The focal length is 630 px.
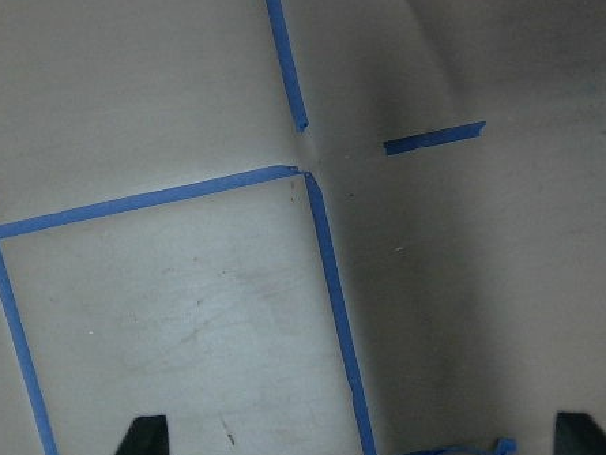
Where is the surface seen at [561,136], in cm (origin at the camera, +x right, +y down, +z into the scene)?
(18.6, -6.5, 44.7)

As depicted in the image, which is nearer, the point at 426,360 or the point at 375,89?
the point at 375,89

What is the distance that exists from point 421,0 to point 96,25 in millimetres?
229

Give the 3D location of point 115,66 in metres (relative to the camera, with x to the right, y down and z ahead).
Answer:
(-0.133, -0.114, 0.445)

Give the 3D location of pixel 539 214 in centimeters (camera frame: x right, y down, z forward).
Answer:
(17.3, -0.9, 45.8)

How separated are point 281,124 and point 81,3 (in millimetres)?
163

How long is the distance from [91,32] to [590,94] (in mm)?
356

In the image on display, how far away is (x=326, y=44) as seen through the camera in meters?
0.439

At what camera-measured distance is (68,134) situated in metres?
0.455

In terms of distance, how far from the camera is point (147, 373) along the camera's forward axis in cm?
48.8

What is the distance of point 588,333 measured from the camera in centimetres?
47.5

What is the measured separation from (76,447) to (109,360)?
7.6 centimetres

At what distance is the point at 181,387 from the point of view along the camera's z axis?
48.9cm

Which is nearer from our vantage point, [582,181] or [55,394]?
[582,181]

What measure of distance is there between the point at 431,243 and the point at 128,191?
0.224 metres

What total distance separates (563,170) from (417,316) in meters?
0.150

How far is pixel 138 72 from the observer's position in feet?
1.462

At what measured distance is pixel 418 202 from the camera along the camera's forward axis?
459 mm

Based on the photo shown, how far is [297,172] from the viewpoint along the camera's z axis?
1.497ft

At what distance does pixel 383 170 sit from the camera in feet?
1.492

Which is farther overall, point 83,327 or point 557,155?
point 83,327
